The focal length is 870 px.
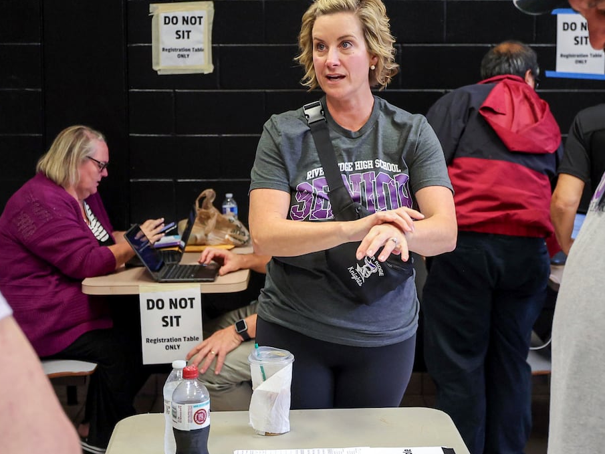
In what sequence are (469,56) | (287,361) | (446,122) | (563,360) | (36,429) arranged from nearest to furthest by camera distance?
1. (36,429)
2. (563,360)
3. (287,361)
4. (446,122)
5. (469,56)

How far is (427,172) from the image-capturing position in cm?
226

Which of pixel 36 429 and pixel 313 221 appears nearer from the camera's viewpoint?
pixel 36 429

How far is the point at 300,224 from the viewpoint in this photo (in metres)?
2.13

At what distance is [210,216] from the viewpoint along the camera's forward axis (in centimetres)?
419

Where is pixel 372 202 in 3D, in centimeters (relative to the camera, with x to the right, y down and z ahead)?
(18, -6, 221)

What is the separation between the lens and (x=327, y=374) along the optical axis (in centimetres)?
224

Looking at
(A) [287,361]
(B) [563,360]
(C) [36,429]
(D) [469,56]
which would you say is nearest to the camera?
(C) [36,429]

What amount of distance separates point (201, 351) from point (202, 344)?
32mm

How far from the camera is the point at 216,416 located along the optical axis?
1.99 metres

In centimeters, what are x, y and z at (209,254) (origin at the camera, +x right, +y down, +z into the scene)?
(-40, 12, 376)

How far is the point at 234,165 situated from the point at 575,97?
1.80 meters

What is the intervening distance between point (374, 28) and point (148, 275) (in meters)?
1.76

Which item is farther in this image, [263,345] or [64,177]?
[64,177]

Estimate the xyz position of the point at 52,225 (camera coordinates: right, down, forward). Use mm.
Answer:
(-1027, -5, 3558)

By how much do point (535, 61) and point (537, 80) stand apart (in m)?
0.80

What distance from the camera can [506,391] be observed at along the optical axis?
3.51 meters

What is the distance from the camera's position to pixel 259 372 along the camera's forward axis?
1865 mm

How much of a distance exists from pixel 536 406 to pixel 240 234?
1.83 m

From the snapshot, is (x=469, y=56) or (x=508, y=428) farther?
(x=469, y=56)

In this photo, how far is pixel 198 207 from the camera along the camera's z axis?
170 inches

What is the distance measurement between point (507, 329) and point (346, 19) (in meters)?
1.66

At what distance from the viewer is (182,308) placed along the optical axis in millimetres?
3486
